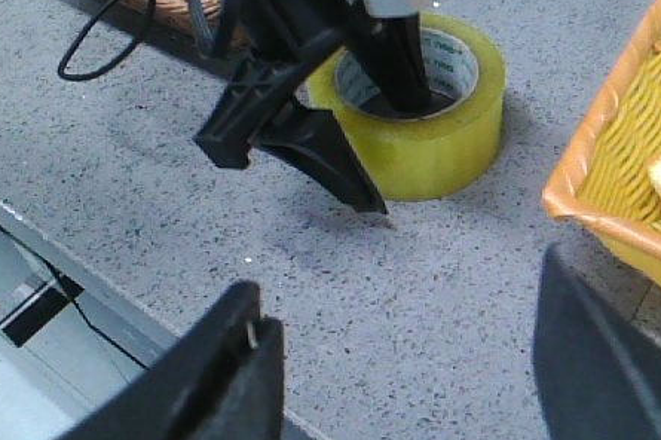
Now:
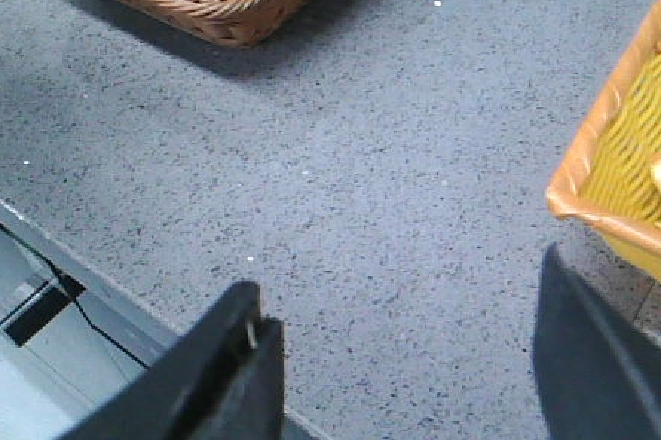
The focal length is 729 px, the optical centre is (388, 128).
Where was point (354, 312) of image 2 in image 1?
[352, 313]
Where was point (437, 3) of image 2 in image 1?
[435, 4]
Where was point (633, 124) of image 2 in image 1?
[631, 124]
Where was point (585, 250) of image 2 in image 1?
[583, 251]
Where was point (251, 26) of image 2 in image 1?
hidden
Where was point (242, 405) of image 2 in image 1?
on the gripper
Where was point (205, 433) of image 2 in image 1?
on the gripper
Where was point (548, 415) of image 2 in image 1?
on the gripper
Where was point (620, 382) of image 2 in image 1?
on the gripper
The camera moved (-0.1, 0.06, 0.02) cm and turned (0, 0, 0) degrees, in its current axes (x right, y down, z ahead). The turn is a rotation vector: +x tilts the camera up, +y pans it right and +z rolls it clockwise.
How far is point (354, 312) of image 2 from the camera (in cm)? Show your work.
Same point in image 1: (352, 313)
Lens distortion: small
Corrected for the turn = (352, 313) rotated by (0, 0, 0) degrees = (352, 313)
Parallax in x = 352 − 354 = -2 px, too small to triangulate
Estimated depth ≈ 35.5 cm
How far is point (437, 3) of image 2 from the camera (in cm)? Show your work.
Same point in image 1: (435, 4)
Lens distortion: small
Corrected for the turn = (435, 4) rotated by (0, 0, 0) degrees = (435, 4)
Parallax in x = 435 − 437 = -2 px, too small to triangulate
Estimated depth ≈ 52.9 cm
